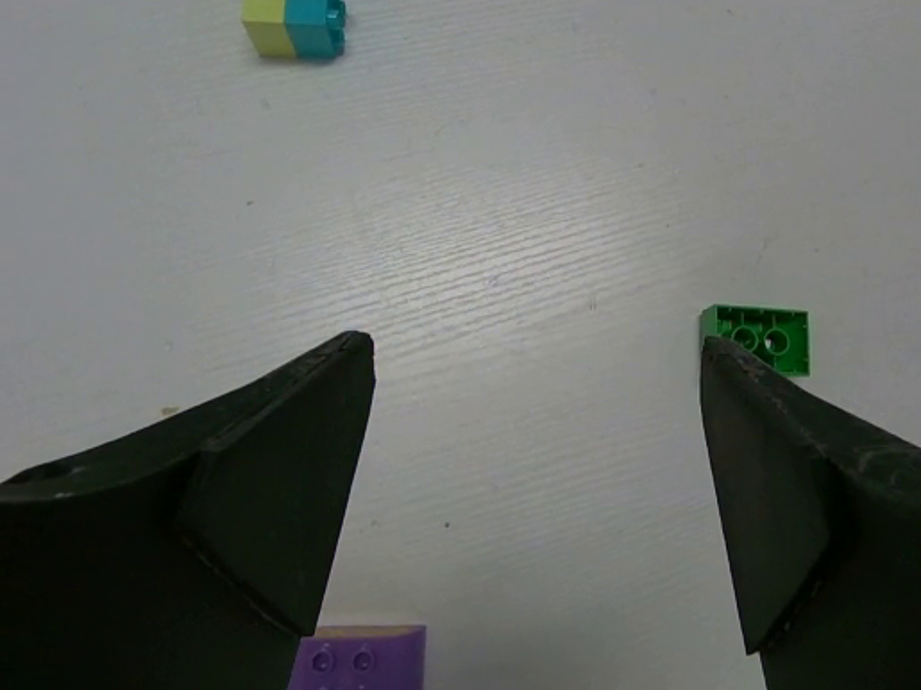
In image coordinates, must the green brick located at (x=777, y=335) move up or down to reach the purple lego located at (x=344, y=656)?
=> down
Which direction, right or left, gets the green brick located at (x=777, y=335) over to the purple lego located at (x=344, y=656)?
=> left
Would the fingertips overshoot the level of the green brick located at (x=777, y=335) were the gripper moved 5 cm forward along its axis?
=> no
